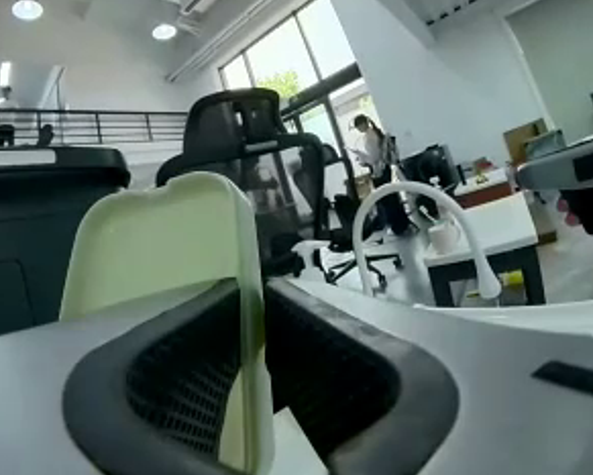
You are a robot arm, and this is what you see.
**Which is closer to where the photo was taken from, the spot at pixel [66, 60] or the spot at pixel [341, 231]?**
the spot at pixel [341, 231]

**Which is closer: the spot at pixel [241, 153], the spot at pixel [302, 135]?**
the spot at pixel [241, 153]

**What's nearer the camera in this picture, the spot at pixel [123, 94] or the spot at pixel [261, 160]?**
the spot at pixel [261, 160]

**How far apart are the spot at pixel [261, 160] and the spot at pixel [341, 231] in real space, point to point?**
~1.81 m

